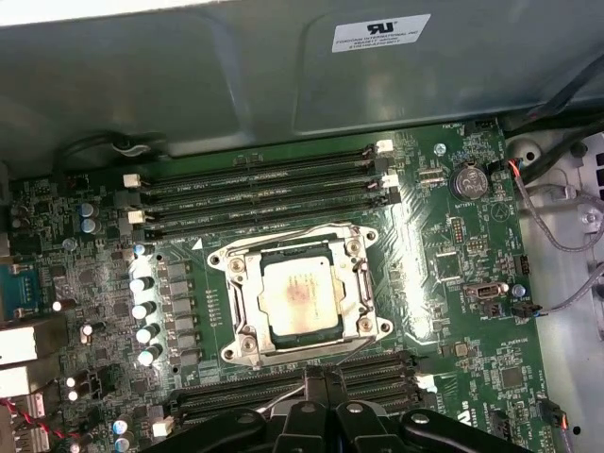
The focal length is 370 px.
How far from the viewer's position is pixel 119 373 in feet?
0.70

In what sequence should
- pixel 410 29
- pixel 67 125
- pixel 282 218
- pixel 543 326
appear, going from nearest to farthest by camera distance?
pixel 410 29 → pixel 67 125 → pixel 282 218 → pixel 543 326

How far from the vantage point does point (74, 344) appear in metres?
0.21

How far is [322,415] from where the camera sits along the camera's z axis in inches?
4.17

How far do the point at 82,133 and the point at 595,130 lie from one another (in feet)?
1.00

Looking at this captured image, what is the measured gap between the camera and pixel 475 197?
22.5cm

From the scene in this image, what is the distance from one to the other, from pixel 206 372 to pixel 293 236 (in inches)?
3.71

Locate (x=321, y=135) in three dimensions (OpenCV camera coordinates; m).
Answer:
(0.011, -0.057, 0.225)

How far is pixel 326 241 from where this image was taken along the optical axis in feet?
0.72

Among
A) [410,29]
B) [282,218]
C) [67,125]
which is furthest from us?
[282,218]

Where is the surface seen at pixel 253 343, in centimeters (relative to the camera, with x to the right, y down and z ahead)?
(-2.8, 6.4, 21.2)

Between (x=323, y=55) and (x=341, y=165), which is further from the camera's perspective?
(x=341, y=165)

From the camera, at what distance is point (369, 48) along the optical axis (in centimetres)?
13.0

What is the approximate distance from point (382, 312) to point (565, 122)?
185mm

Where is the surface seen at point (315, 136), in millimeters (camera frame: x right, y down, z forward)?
(8, -57, 225)

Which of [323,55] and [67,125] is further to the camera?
[67,125]

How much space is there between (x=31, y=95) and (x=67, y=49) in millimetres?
35

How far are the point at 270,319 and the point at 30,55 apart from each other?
15.9 centimetres

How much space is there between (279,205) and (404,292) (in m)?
0.09

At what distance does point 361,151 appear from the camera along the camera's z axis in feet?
0.73

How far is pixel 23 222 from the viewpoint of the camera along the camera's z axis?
0.21m

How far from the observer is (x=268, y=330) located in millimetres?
213
